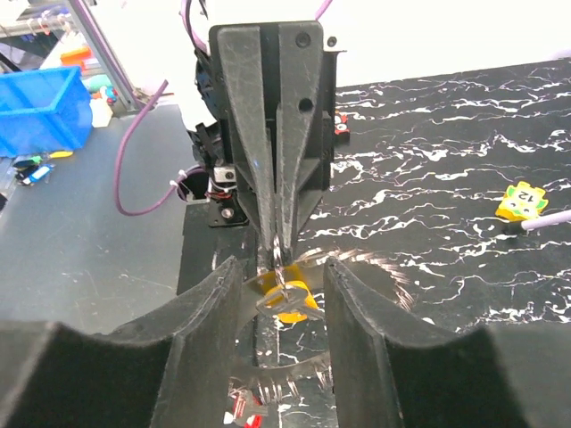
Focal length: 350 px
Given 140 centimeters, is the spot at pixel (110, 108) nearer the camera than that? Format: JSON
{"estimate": true}

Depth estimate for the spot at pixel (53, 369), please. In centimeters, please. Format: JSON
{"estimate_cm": 3.2}

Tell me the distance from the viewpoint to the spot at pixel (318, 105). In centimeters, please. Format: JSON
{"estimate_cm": 19.4}

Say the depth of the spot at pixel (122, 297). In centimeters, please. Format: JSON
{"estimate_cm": 52.6}

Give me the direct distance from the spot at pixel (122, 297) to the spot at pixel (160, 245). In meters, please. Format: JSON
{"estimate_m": 0.097}

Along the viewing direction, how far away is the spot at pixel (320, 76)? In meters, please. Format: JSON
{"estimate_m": 0.180}

